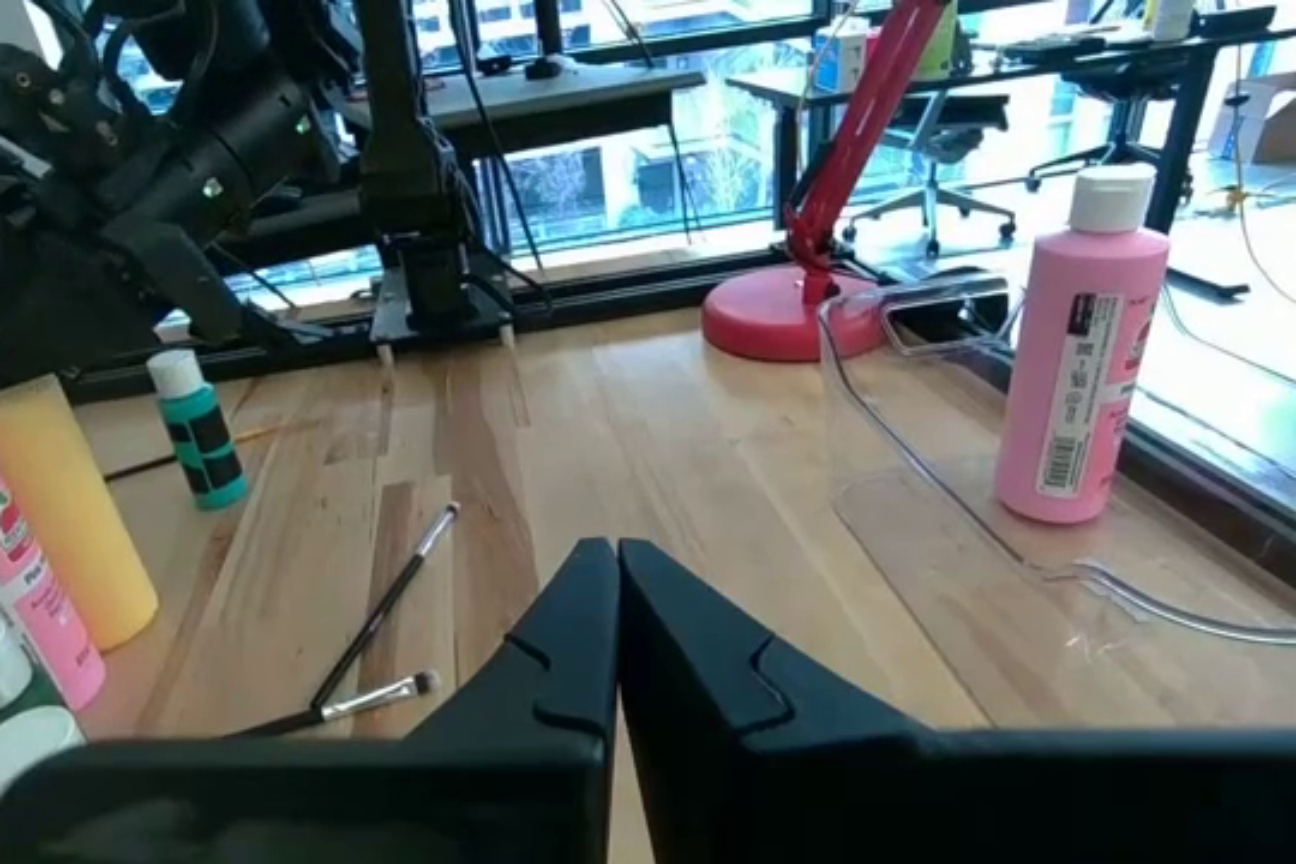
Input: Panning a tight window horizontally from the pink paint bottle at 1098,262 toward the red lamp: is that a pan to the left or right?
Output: left
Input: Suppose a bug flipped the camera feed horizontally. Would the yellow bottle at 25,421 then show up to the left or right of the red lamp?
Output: right
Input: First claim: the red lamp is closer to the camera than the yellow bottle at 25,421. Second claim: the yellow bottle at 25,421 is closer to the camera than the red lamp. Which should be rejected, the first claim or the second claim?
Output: the first claim
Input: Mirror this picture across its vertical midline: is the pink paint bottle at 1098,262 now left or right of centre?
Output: left
